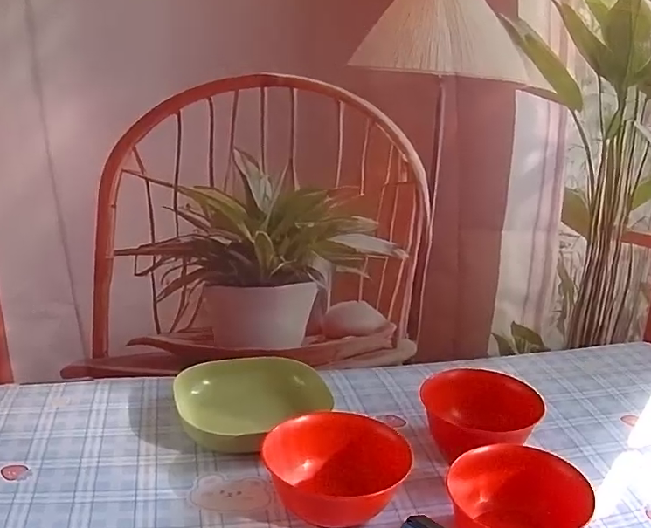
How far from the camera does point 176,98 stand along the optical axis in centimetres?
69.5

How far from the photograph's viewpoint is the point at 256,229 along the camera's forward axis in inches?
30.06

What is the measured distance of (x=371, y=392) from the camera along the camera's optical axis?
0.674 m

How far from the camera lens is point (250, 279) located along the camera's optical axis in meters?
0.781

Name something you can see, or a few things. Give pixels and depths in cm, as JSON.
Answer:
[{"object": "green square plate", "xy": [251, 401], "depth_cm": 63.1}, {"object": "table", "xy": [65, 475], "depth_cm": 49.9}]

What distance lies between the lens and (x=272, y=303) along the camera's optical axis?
794mm

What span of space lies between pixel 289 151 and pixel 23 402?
1.327 feet

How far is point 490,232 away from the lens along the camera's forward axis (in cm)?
85.2

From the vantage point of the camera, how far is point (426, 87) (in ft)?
2.500

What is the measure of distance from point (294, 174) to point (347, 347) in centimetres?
23.7

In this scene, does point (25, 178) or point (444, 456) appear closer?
point (444, 456)

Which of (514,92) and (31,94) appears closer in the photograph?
(31,94)

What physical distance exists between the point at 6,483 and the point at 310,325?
435mm

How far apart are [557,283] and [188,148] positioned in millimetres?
539

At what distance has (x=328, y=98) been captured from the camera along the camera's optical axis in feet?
2.418

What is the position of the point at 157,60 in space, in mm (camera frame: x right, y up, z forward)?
(-173, 227, 677)

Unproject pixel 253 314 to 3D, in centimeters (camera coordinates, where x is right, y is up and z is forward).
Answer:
(-8.7, -6.2, 79.4)

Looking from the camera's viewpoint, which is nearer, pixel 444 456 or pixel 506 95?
pixel 444 456
